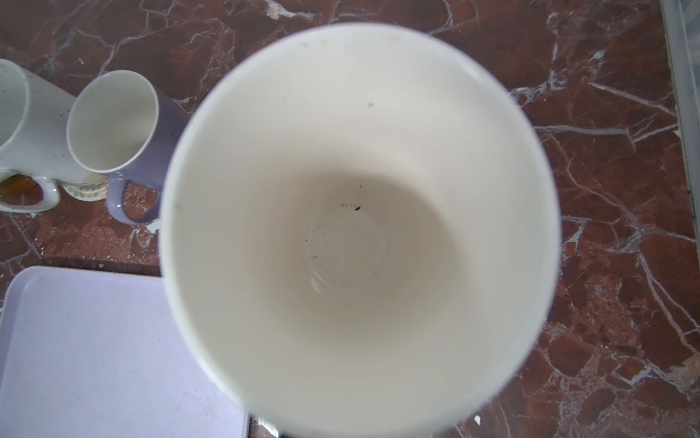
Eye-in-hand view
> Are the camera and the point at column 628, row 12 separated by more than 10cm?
yes
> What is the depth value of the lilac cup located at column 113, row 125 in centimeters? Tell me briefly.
Roughly 24.2cm.
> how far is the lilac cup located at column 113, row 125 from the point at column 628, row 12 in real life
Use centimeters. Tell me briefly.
Best guess: 55.0cm.
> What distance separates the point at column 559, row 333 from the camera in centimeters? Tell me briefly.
Approximately 23.3cm.
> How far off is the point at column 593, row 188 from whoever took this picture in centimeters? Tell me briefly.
24.8cm, roughly.
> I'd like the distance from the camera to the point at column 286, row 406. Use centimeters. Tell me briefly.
That's 4.9cm.
